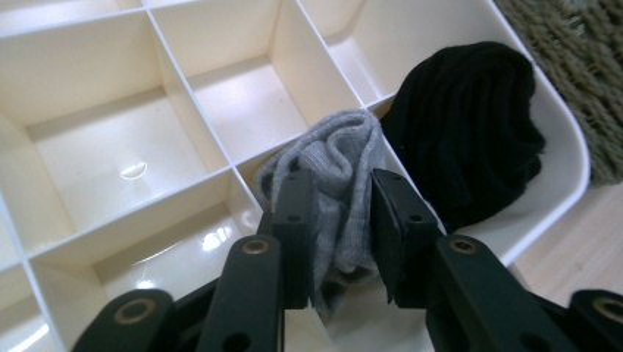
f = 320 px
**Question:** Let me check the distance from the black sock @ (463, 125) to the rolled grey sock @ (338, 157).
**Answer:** approx 59 millimetres

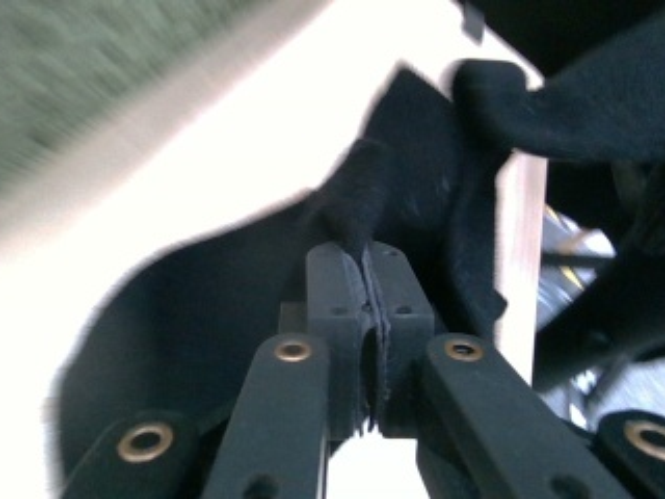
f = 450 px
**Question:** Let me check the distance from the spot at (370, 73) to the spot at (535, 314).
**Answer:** approx 153 millimetres

